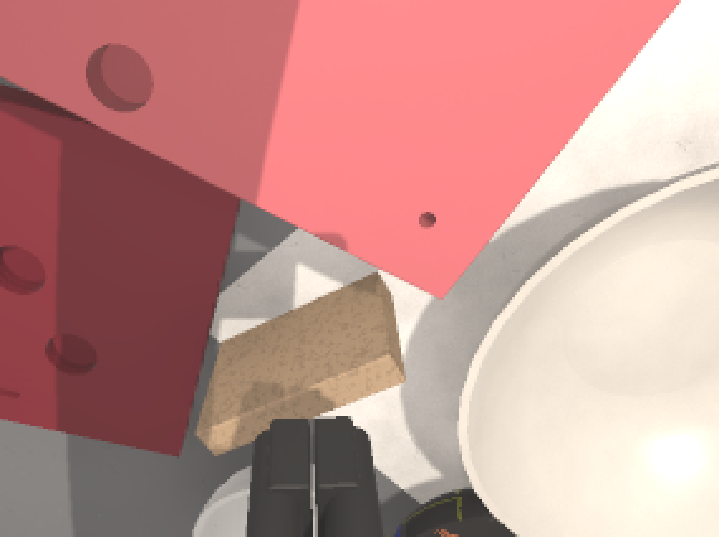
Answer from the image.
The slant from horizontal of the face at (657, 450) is 41°.
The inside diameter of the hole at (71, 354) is 20 mm.
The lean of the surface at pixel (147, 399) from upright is 90°.
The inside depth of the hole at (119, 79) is 9 mm.
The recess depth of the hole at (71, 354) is 7 mm.
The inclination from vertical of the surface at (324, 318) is 0°.
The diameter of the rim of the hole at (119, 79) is 14 mm.
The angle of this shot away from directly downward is 31°.
